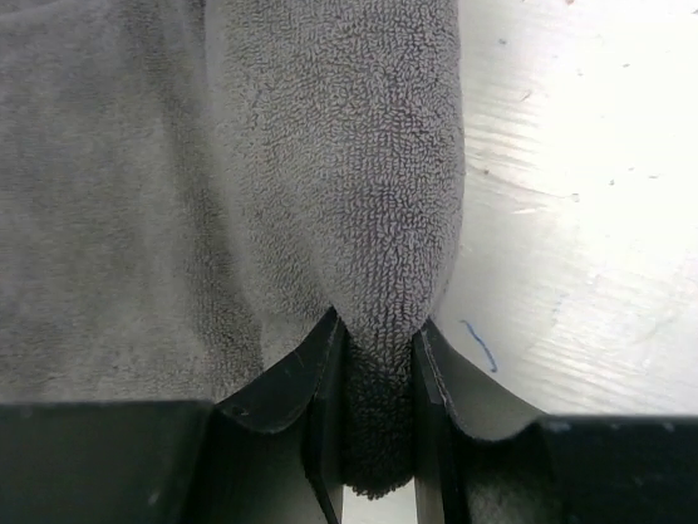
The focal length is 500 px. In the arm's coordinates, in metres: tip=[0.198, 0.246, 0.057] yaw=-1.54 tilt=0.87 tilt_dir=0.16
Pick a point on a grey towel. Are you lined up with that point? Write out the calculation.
Grey towel: pixel (219, 135)
Where the gripper would land if it went straight down: (379, 321)
Error right in the image ≈ -0.054 m
Error up in the image ≈ 0.060 m
Image right, in the arm's axes = (cos(yaw), sin(yaw)) = (cos(-1.54), sin(-1.54)) = (0.031, -1.000)
Image up, in the arm's axes = (-sin(yaw), cos(yaw)) = (1.000, 0.031)
Move = error right × image right + error up × image up = -0.054 × (0.031, -1.000) + 0.060 × (1.000, 0.031) = (0.058, 0.056) m
Goal = tip + move = (0.198, 0.246) + (0.058, 0.056) = (0.256, 0.302) m
Length of the move = √(0.058² + 0.056²) = 0.081 m
Lined up (within 0.02 m)? 0.081 ≥ 0.02, so no
